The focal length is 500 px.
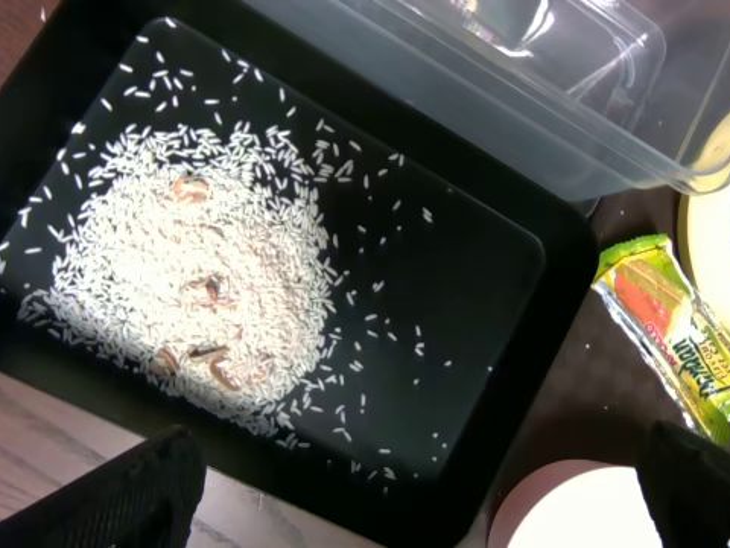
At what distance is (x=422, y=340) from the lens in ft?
0.886

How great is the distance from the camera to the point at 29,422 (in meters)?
0.251

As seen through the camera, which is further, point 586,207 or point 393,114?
point 586,207

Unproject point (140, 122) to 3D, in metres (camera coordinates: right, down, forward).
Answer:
(-0.112, -0.076, 0.260)

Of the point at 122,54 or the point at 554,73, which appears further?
the point at 554,73

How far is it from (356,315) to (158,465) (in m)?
0.185

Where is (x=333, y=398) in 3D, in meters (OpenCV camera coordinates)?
(-0.016, 0.065, 0.264)

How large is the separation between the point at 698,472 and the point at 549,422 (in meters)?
0.218

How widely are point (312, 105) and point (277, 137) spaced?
2.6 cm

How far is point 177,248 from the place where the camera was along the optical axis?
10.19 inches

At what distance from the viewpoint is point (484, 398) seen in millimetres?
271

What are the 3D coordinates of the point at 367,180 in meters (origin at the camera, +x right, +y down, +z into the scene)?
(0.002, -0.051, 0.270)

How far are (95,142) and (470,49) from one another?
19.0cm

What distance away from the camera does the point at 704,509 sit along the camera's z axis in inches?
2.77

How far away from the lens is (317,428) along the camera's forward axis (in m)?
0.263

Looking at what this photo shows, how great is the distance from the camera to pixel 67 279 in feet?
0.832

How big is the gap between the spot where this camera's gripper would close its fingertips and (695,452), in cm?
4.9

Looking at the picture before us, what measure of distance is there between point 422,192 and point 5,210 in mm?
202

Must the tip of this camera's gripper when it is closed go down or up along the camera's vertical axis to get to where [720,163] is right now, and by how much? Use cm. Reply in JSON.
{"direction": "up", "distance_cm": 7.9}

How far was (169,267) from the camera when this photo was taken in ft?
0.847

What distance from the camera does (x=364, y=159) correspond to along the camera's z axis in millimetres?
270

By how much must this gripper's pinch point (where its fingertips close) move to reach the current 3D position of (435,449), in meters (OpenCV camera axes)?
(0.030, 0.063, 0.174)

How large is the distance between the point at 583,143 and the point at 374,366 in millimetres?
151

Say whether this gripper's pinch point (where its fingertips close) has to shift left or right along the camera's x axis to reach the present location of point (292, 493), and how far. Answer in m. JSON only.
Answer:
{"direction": "left", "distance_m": 0.044}
